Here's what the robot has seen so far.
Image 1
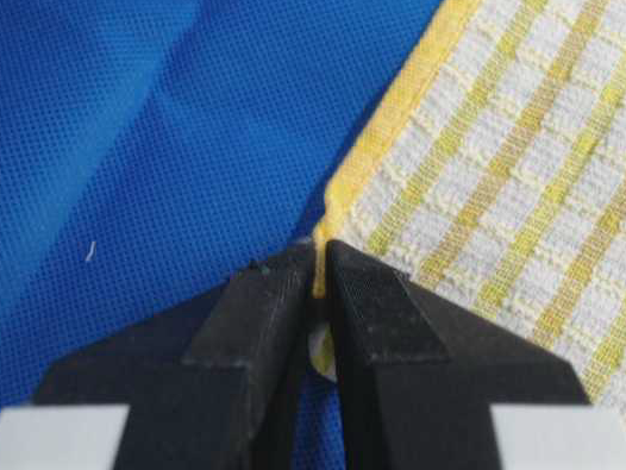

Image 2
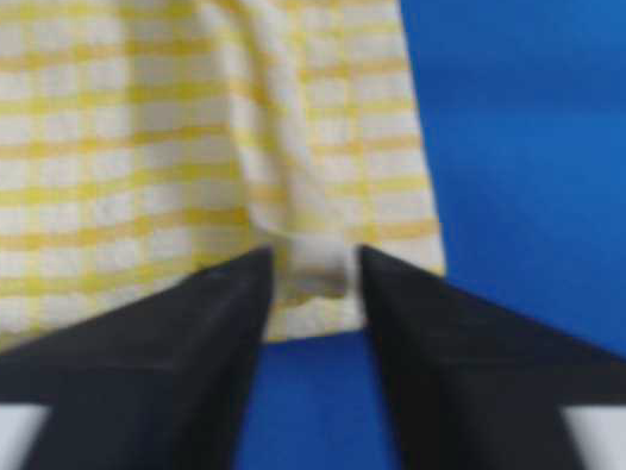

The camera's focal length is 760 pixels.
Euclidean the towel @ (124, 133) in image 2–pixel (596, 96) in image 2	13.7 cm.
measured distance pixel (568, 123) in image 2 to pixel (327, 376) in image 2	10.3 cm.
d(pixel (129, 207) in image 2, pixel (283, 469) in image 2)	7.6 cm.
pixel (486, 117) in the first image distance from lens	17.1 cm.
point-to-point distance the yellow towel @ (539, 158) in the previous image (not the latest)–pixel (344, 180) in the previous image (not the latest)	4.4 cm.
